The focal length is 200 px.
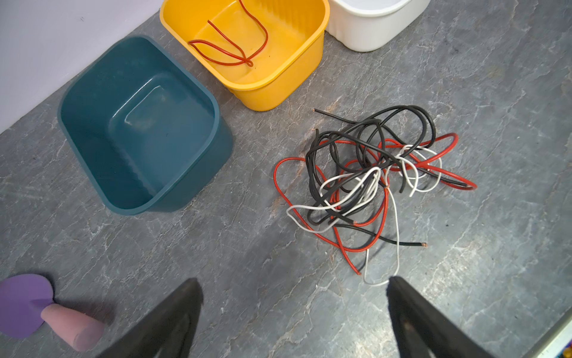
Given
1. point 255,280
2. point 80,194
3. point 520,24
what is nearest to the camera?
point 255,280

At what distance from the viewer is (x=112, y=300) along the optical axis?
0.848 feet

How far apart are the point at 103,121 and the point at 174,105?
0.117 metres

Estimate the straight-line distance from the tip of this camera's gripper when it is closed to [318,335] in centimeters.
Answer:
15.7

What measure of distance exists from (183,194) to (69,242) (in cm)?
21.4

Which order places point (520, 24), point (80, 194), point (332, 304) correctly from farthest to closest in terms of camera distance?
point (80, 194) → point (520, 24) → point (332, 304)

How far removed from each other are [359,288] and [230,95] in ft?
0.986

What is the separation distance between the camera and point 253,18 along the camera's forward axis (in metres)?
0.344

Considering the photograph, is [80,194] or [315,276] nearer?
[315,276]

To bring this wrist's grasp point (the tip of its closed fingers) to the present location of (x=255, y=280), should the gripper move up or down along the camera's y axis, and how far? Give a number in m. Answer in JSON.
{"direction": "down", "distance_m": 0.062}

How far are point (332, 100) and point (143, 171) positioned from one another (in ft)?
0.963

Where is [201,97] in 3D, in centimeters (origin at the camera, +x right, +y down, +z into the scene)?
(-12.9, -10.7, 29.3)

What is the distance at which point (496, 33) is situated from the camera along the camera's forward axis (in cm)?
26.6

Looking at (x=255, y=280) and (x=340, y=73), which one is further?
(x=340, y=73)

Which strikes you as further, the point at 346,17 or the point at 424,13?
the point at 424,13

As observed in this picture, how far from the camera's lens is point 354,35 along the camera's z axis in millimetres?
265

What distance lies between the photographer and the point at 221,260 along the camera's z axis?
0.813ft

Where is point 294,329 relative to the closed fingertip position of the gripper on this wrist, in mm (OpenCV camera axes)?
(5, 102, 120)

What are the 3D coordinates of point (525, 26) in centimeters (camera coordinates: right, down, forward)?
(30.8, -18.2, 26.2)

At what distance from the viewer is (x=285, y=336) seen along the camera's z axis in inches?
8.41

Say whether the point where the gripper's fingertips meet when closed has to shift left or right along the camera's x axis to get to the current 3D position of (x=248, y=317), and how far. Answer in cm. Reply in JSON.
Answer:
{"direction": "left", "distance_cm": 4.5}

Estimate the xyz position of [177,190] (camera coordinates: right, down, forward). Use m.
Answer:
(-0.127, 0.015, 0.228)

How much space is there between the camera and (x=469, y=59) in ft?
0.862

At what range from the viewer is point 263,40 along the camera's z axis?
33.0cm

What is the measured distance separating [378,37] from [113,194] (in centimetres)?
37.3

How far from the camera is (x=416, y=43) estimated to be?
28.3 centimetres

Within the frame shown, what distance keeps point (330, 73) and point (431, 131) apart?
0.498 ft
